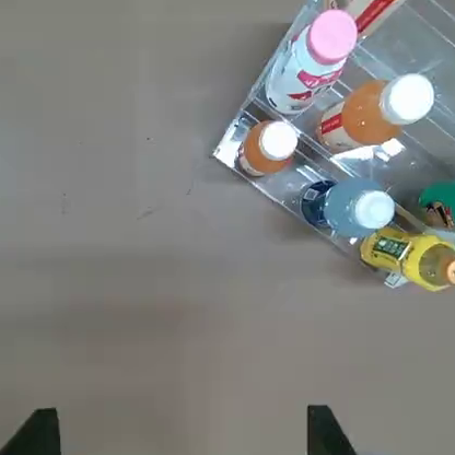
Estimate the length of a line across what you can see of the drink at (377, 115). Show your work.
True span ≈ 5.7 cm
Endpoints: (359, 89), (393, 137)
Apparent span = √((393 − 359)² + (137 − 89)²) = 59 px
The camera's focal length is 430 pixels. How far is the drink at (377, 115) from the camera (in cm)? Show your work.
Distance from the camera = focal length × true span ÷ apparent span = 430 × 5.7 ÷ 59 = 41.5 cm
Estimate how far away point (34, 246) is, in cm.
66.6
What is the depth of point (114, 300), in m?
0.680
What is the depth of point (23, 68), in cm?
62.5
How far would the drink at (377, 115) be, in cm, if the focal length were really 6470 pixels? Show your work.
Distance from the camera = focal length × true span ÷ apparent span = 6470 × 5.7 ÷ 59 = 625.1 cm
